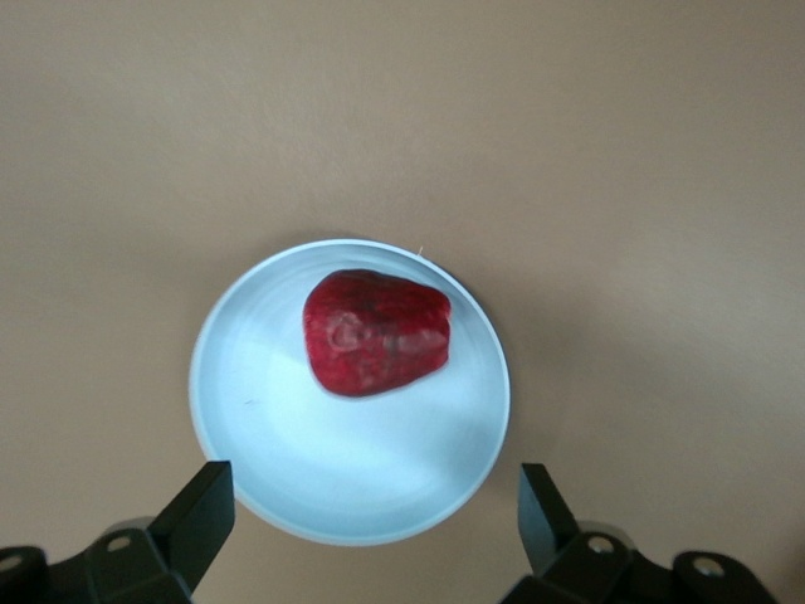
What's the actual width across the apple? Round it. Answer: About 0.08 m.
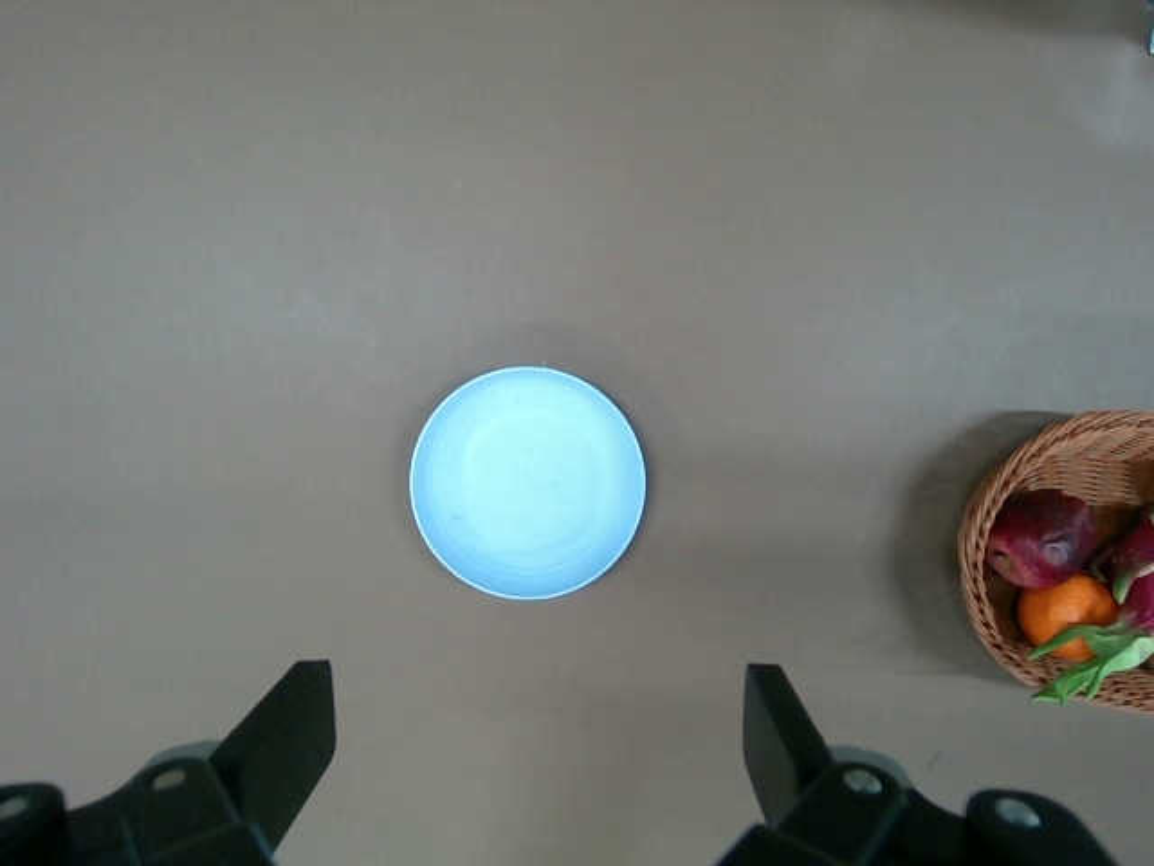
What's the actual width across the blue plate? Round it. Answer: About 0.20 m.
